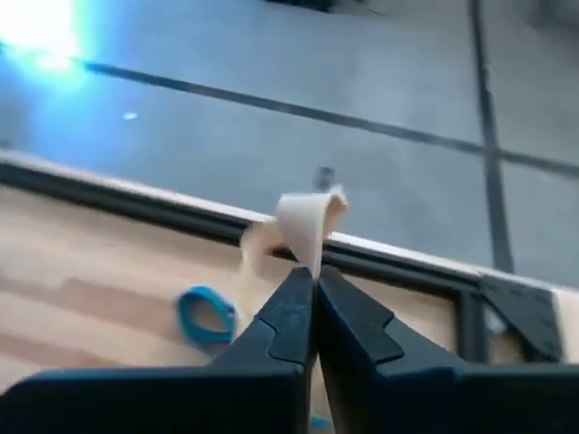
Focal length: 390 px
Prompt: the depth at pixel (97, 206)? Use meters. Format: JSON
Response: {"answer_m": 0.37}

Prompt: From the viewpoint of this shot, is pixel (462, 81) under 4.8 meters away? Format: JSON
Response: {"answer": true}

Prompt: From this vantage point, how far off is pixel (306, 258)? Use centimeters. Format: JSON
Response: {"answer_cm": 11}

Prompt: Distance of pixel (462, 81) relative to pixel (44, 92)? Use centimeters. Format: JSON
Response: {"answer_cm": 218}

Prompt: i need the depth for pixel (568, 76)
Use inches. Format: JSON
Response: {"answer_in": 94}

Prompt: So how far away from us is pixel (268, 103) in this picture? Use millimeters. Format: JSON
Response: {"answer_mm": 1912}

